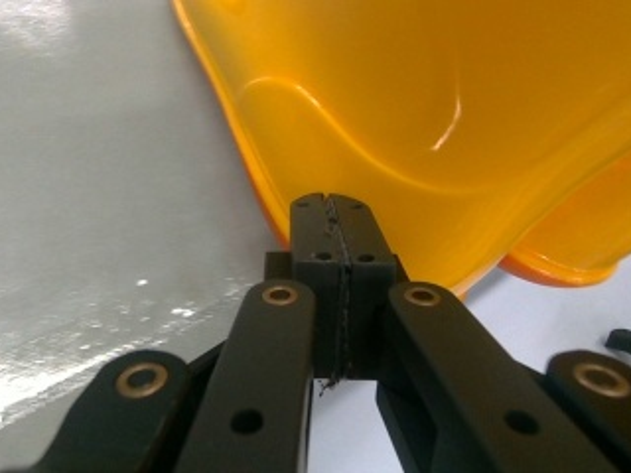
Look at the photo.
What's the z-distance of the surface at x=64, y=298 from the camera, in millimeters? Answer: 120 mm or so.
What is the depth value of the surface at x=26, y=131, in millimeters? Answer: It's roughly 135 mm from the lens.
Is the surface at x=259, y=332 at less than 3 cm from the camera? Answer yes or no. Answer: no
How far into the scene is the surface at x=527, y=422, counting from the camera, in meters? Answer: 0.053 m.
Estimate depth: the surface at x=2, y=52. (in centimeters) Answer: The surface at x=2, y=52 sits about 14.3 cm away.
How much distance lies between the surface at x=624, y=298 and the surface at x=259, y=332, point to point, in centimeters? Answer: approx 51.2 cm
